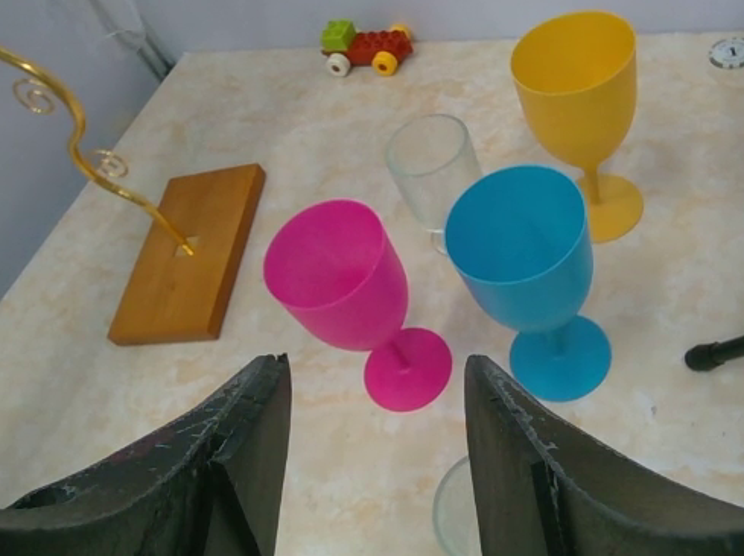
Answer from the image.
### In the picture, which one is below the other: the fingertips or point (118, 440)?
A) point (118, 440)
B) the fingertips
A) point (118, 440)

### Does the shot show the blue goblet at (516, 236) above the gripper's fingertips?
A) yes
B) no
A) yes

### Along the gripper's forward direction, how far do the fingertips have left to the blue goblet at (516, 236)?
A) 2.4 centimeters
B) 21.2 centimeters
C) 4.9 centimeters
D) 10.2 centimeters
B) 21.2 centimeters

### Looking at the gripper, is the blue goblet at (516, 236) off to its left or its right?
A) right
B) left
A) right

